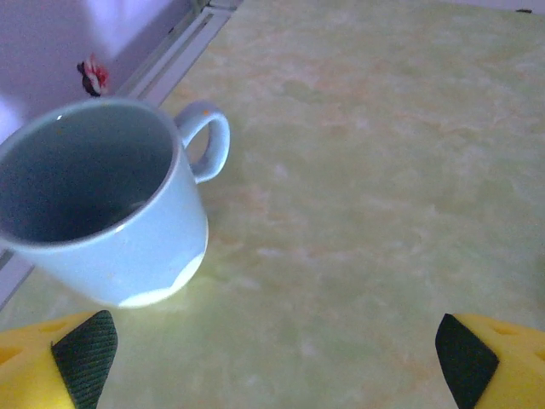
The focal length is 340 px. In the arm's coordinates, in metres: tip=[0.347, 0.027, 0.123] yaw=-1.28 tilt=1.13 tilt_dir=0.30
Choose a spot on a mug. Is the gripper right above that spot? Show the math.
Mug: at (100, 206)
Where the gripper would land: (279, 373)
Gap right in the image ≈ -0.112 m
Gap up in the image ≈ 0.087 m
Image right, in the arm's axes = (cos(yaw), sin(yaw)) = (cos(-1.28), sin(-1.28)) = (0.287, -0.958)
Image up, in the arm's axes = (-sin(yaw), cos(yaw)) = (0.958, 0.287)
Move = gap right · image right + gap up · image up = -0.112 · (0.287, -0.958) + 0.087 · (0.958, 0.287) = (0.051, 0.132) m
Goal = tip + move = (0.347, 0.027) + (0.051, 0.132) = (0.398, 0.159) m
Length of the move = √(0.051² + 0.132²) = 0.142 m
Lined up (within 0.02 m)? 0.142 ≥ 0.02, so no
